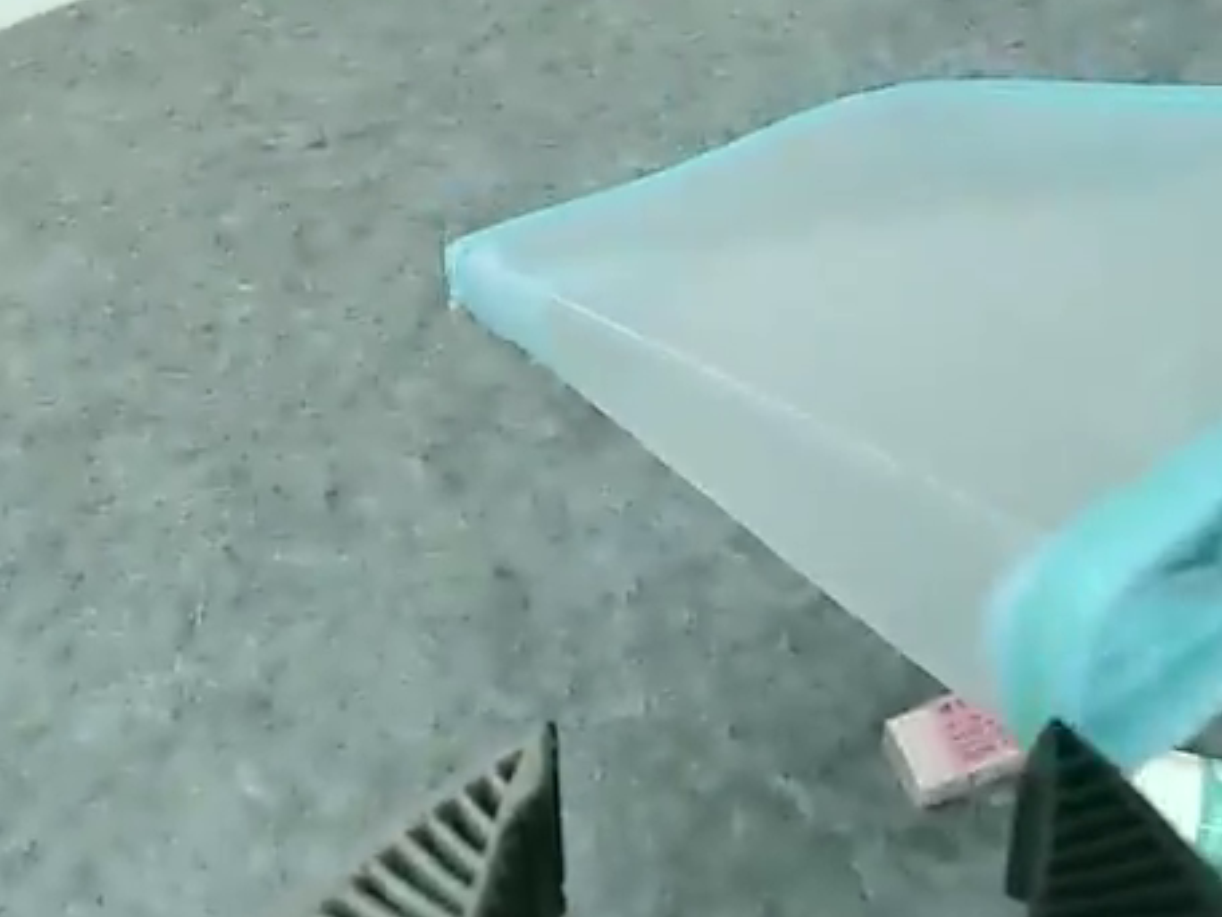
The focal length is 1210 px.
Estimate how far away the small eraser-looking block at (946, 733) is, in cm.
22.0
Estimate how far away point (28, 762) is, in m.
0.249
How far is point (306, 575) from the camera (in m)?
0.259
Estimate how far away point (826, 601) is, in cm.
24.3
